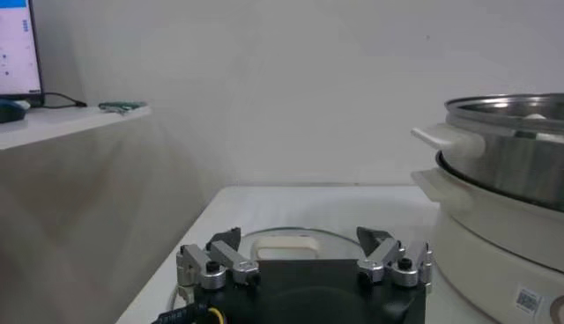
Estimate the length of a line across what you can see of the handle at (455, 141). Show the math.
Physical size ≈ 8.0 cm
Edges: (414, 128), (483, 150)
Size in pixels = √((483 - 414)² + (150 - 128)²) = 72 px
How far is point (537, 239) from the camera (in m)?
0.256
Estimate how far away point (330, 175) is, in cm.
68.9
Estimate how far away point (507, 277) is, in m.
0.283
